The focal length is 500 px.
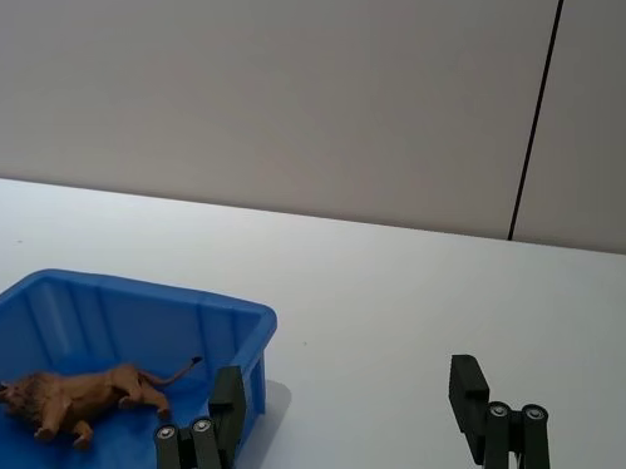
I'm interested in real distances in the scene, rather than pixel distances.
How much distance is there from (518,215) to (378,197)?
0.498 feet

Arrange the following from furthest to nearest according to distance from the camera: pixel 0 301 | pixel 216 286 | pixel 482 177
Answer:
pixel 482 177, pixel 216 286, pixel 0 301

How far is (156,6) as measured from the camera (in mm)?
518

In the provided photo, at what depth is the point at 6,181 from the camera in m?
0.656

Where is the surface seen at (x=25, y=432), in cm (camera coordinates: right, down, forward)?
(-17.7, 12.2, 30.6)

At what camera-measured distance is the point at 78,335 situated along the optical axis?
13.98 inches

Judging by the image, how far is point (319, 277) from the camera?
469 millimetres

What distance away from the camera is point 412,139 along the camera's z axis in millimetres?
513

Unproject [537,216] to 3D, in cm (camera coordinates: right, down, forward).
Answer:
(23.9, -1.9, 51.5)

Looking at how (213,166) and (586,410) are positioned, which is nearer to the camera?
(586,410)

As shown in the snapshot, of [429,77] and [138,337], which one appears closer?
[138,337]

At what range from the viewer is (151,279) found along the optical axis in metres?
0.469

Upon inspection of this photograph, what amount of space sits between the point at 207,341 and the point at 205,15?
0.349m

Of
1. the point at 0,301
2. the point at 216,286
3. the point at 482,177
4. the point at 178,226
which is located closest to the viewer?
the point at 0,301

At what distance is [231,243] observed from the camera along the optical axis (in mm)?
520

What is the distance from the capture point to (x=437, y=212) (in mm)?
544

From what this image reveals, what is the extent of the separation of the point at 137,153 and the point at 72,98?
9.5 cm

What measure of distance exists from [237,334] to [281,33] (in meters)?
0.322

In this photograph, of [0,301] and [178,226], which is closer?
[0,301]

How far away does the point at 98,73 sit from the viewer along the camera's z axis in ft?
1.863

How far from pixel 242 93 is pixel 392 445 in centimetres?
38.7

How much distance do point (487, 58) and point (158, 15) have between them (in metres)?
0.334

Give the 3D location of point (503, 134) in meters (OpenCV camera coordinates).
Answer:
(0.190, -0.099, 0.487)
